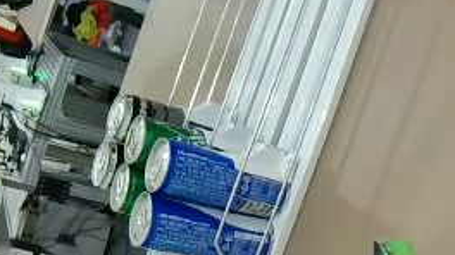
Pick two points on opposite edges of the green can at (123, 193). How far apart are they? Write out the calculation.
Real size ≈ 4.9 cm
Endpoints: (115, 211), (136, 169)
Size in pixels = √((136 - 115)² + (211 - 169)²) = 47 px
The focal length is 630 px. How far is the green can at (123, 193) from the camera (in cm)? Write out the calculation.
Distance = focal length × real size / size in pixels = 630 × 4.9 / 47 = 65.7 cm
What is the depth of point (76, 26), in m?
4.723
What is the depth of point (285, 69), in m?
0.680
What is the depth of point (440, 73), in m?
0.482
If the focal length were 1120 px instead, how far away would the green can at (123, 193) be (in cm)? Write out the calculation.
Distance = focal length × real size / size in pixels = 1120 × 4.9 / 47 = 116.8 cm
